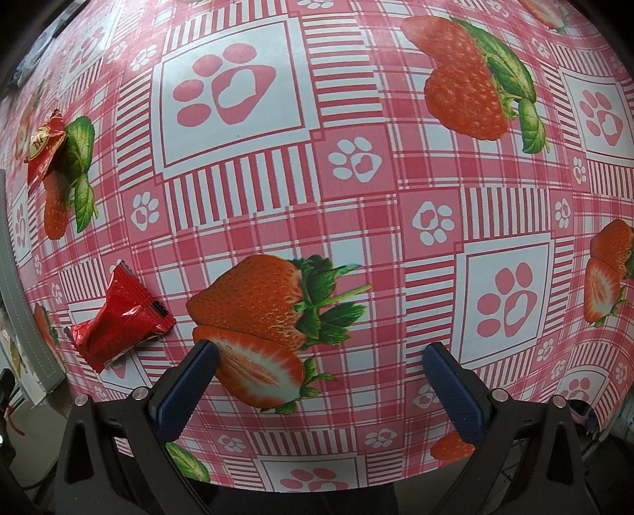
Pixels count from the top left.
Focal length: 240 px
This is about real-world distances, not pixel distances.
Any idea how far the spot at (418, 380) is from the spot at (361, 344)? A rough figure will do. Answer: 95 millimetres.
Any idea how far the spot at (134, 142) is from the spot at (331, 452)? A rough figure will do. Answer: 483 millimetres.
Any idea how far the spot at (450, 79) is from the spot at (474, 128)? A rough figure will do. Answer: 59 millimetres.
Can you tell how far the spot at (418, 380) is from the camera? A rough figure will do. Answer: 252 millimetres.
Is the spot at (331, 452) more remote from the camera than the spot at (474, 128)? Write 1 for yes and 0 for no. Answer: 1
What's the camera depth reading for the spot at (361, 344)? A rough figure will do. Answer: 240 millimetres.
